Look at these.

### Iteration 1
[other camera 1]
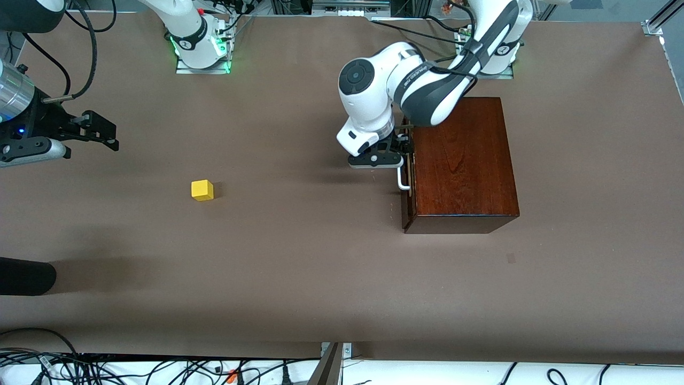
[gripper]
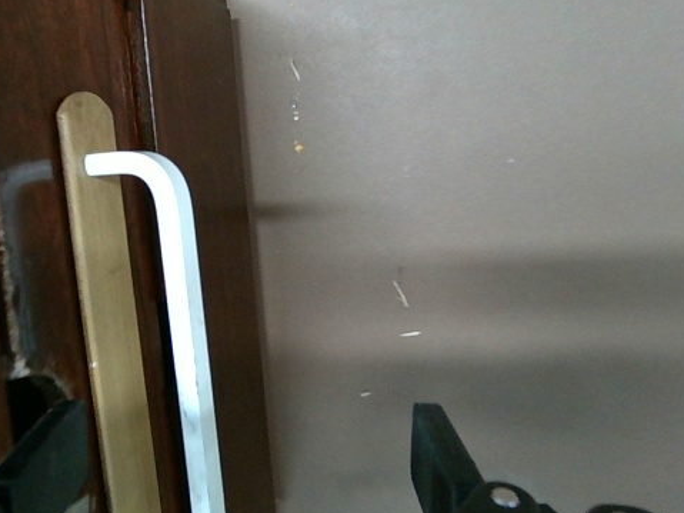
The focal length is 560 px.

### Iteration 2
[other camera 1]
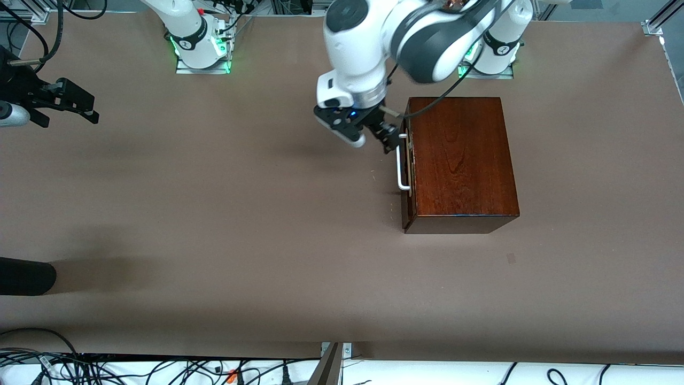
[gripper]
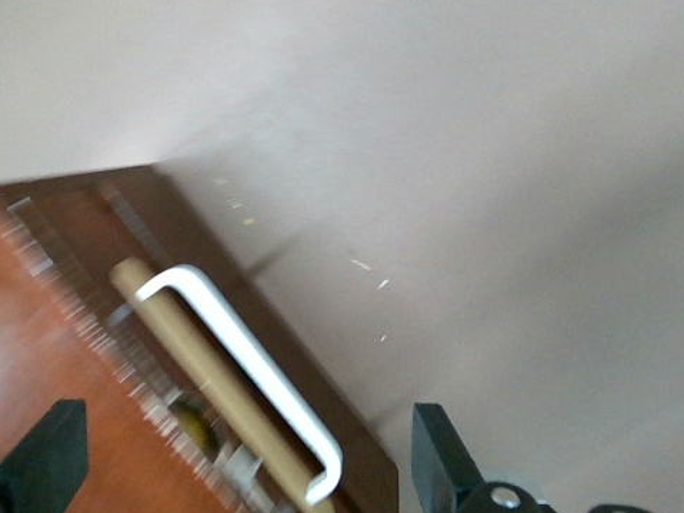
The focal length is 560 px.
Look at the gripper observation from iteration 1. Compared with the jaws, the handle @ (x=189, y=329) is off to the left.
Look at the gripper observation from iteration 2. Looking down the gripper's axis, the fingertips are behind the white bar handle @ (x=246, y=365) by fifteen centimetres.
